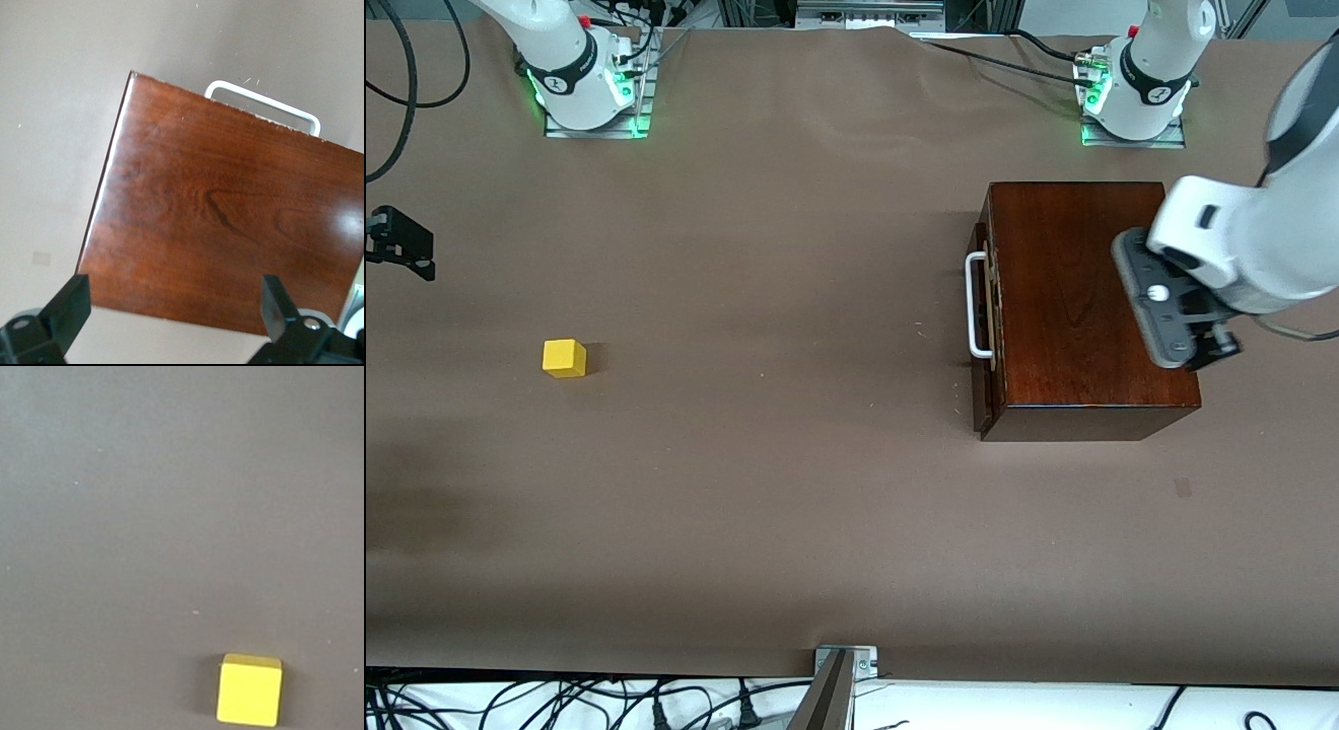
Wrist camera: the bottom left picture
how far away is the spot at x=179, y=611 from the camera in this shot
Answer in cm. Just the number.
57.0

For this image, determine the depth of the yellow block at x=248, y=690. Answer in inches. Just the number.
20.2

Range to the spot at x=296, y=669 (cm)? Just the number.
55.6

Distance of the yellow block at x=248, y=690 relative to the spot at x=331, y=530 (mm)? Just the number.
156

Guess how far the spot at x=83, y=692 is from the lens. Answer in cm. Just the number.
58.4

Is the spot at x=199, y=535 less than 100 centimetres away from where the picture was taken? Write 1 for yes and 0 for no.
1

